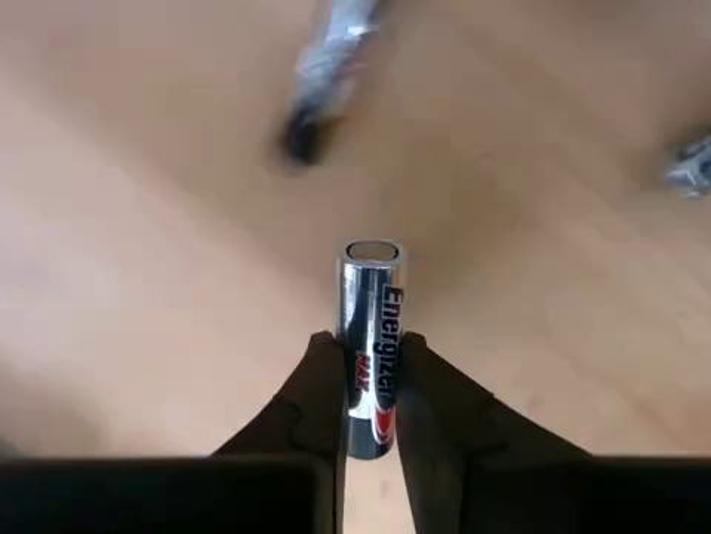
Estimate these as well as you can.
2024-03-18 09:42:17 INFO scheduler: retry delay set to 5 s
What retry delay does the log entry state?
The retry delay is stated as 5 s.
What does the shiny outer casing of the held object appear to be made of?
Metal, by appearance.
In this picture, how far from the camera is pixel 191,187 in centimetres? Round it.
Roughly 11 cm.
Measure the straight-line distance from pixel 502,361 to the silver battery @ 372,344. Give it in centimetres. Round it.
Just about 4 cm.
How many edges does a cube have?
A cube has twelve edges.
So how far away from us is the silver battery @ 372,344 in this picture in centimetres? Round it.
That's 9 cm.
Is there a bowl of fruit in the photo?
No, there is not.
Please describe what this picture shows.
The picture shows a shiny, labelled cylindrical object held between two dark gripper fingers above a light brown surface on which other objects appear blurred.
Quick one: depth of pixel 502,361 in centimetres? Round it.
Approximately 12 cm.
